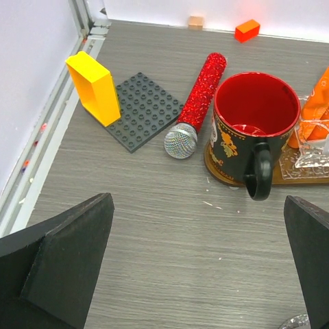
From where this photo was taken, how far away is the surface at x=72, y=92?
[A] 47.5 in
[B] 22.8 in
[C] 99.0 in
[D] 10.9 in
[B] 22.8 in
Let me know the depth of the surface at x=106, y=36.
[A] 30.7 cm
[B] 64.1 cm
[B] 64.1 cm
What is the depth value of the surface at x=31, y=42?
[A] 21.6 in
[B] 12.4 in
[A] 21.6 in
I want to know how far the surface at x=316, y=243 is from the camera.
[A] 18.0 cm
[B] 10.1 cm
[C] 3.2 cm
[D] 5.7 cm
[B] 10.1 cm
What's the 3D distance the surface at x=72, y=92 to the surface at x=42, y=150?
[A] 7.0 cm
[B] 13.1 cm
[B] 13.1 cm
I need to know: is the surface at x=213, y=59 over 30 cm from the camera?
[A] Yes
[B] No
[A] Yes
